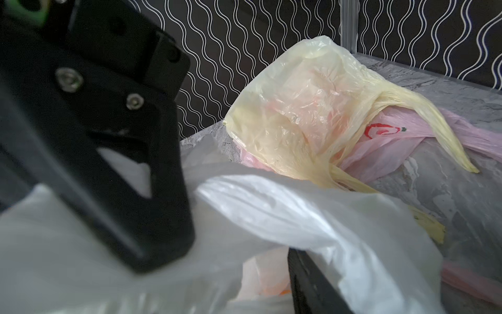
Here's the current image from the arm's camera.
How far to the side of the end effector does the pink bag at (380,147) lie, in mm? Answer: For the pink bag at (380,147): 243 mm to the right.
